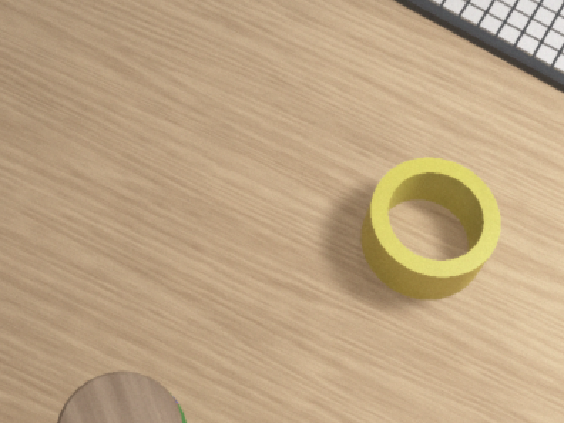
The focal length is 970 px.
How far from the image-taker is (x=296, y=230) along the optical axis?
2.560ft

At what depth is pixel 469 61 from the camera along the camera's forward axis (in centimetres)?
87.0

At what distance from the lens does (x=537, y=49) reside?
866 mm

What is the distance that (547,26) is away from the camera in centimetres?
87.6

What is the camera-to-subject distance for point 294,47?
0.86m
